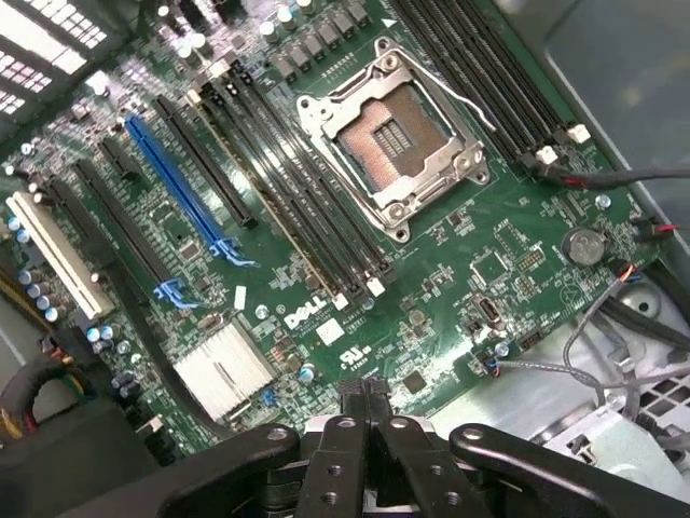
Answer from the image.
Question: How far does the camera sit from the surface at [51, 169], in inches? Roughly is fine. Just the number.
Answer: 10

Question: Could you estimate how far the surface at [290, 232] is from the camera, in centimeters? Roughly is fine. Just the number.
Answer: 25

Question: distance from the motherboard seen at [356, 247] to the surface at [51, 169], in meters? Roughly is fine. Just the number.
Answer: 0.19

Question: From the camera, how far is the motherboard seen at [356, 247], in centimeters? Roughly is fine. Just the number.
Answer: 25

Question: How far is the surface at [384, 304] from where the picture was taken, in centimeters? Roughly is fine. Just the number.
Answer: 25

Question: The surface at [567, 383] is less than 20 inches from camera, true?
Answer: yes

